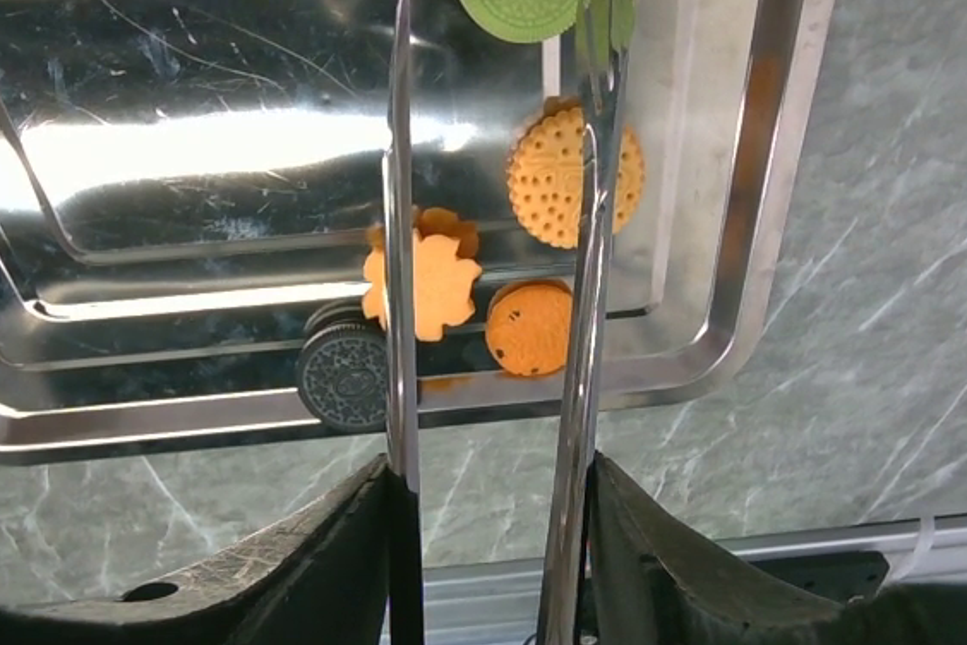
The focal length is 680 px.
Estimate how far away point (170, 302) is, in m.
0.257
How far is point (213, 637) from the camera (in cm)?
6.2
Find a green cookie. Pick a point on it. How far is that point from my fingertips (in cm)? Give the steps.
Where the fingertips would meet: at (491, 471), depth: about 14.9 cm
Green cookie: at (511, 9), depth: about 20.1 cm
Ahead = object depth - fingertip depth = 20.1 - 14.9 = 5.2 cm
Right of the fingertips: about 0.4 cm
Down from the fingertips: about -13.2 cm
Distance = sqrt(ahead^2 + right^2 + down^2) = sqrt(5.2^2 + 0.4^2 + (-13.2)^2) = 14.2 cm
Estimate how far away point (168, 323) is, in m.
0.262
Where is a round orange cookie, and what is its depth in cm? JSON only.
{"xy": [530, 313], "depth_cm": 26.7}
